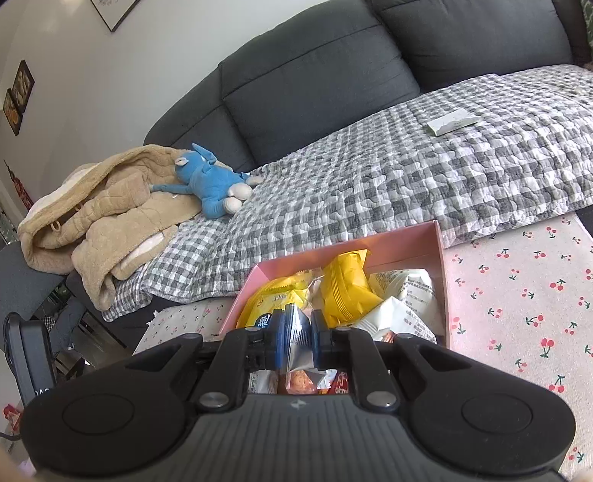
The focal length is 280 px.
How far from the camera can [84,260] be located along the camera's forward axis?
2.351 ft

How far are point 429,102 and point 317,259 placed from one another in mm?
479

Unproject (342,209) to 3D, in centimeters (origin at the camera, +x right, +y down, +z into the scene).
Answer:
(6.2, -4.3, 38.1)

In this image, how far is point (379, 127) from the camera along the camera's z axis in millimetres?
580

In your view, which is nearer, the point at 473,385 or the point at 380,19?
the point at 473,385

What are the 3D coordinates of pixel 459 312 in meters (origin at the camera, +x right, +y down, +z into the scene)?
(0.153, 0.066, 0.229)

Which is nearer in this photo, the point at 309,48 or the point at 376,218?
the point at 376,218

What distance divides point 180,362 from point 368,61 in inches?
32.65

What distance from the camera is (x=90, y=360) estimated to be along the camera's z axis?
1584 millimetres

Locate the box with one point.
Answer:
[438,251]

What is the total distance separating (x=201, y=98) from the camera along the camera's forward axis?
93.8cm

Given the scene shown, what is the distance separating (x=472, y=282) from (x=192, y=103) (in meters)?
1.087

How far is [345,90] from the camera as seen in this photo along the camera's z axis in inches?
27.59

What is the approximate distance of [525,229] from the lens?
0.802 feet

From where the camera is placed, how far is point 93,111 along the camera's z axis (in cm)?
123.8

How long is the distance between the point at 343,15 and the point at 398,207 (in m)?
0.722

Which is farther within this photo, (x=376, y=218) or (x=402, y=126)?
(x=402, y=126)

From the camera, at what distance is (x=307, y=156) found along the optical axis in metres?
0.698
